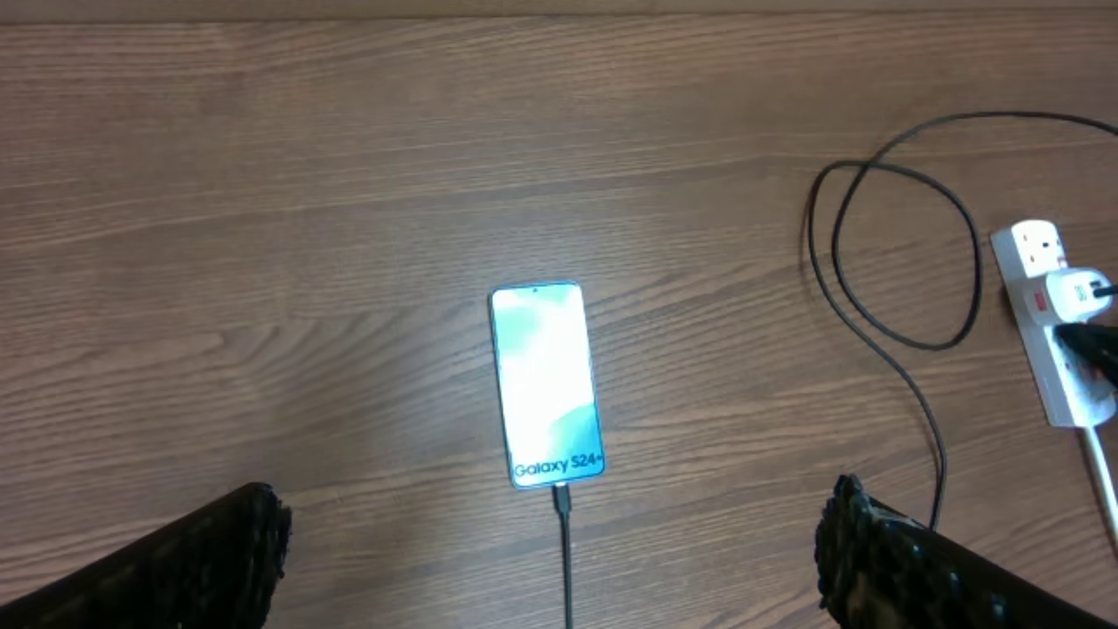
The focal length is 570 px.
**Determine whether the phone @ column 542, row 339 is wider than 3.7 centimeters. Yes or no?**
Yes

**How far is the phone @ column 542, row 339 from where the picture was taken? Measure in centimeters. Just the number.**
45.9

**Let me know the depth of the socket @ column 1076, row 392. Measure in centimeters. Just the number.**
54.3

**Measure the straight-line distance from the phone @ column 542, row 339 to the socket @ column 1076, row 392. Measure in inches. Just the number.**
20.6

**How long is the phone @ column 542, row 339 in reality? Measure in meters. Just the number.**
0.156

